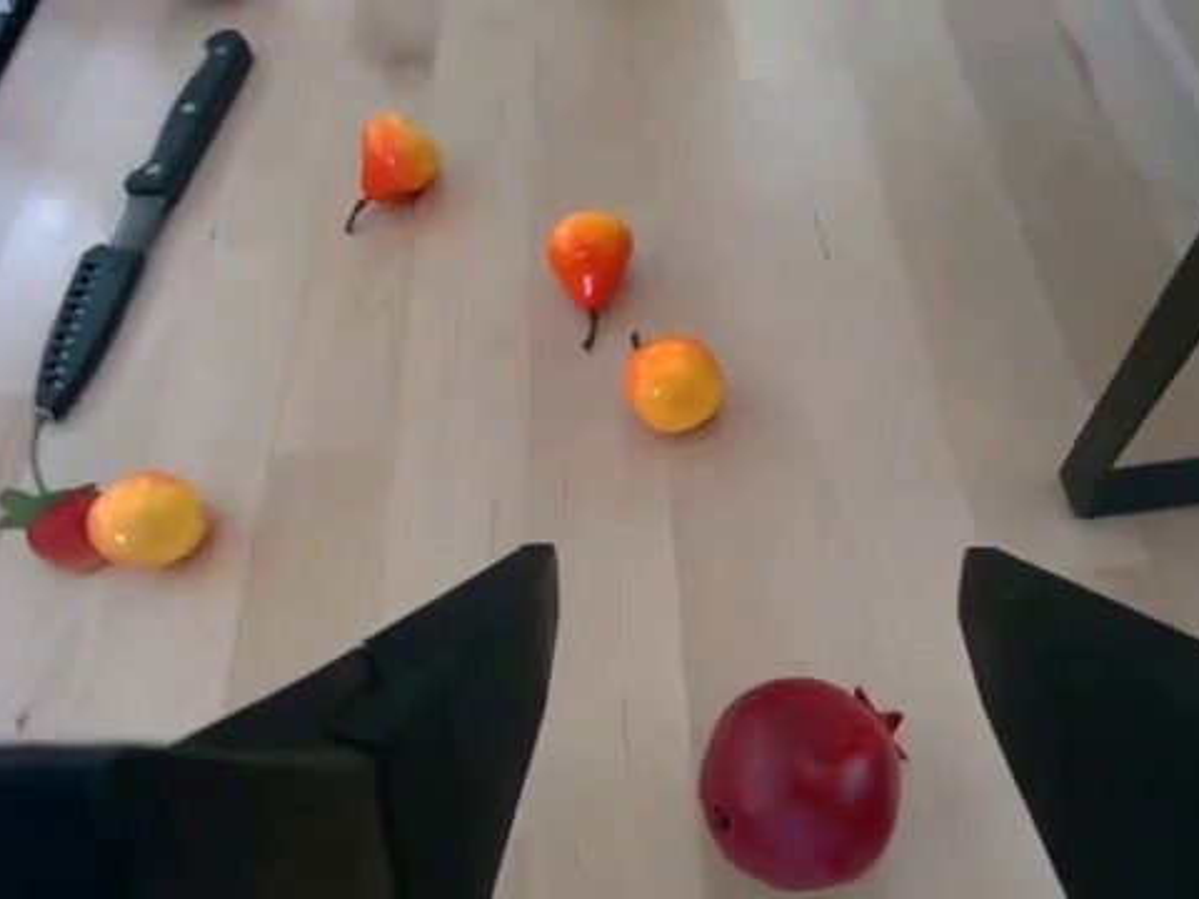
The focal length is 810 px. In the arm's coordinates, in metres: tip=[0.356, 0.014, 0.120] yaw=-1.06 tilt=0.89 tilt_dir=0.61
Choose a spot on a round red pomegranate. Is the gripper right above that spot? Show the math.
Round red pomegranate: at (803, 752)
Spot straight below the gripper: (780, 727)
Error right in the picture ≈ 0.005 m
Error up in the picture ≈ -0.006 m
Picture right, in the arm's axes = (cos(yaw), sin(yaw)) = (cos(-1.06), sin(-1.06)) = (0.489, -0.872)
Picture up, in the arm's axes = (-sin(yaw), cos(yaw)) = (0.872, 0.489)
Move = error right * picture right + error up * picture up = 0.005 * (0.489, -0.872) + (-0.006) * (0.872, 0.489) = (-0.003, -0.007) m
Target = tip + move = (0.356, 0.014) + (-0.003, -0.007) = (0.353, 0.007) m
Length of the move = sqrt((-0.003)^2 + (-0.007)^2) = 0.008 m
Lined up (within 0.02 m)? 0.008 < 0.02, so yes
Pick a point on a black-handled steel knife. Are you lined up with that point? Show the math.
Black-handled steel knife: at (108, 270)
Spot straight below the gripper: (780, 727)
Error right in the picture ≈ -0.263 m
Error up in the picture ≈ 0.186 m
Picture right, in the arm's axes = (cos(yaw), sin(yaw)) = (cos(-1.06), sin(-1.06)) = (0.489, -0.872)
Picture up, in the arm's axes = (-sin(yaw), cos(yaw)) = (0.872, 0.489)
Move = error right * picture right + error up * picture up = -0.263 * (0.489, -0.872) + 0.186 * (0.872, 0.489) = (0.034, 0.320) m
Target = tip + move = (0.356, 0.014) + (0.034, 0.320) = (0.390, 0.334) m
Length of the move = sqrt(0.034^2 + 0.320^2) = 0.322 m
Lined up (within 0.02 m)? 0.322 >= 0.02, so no
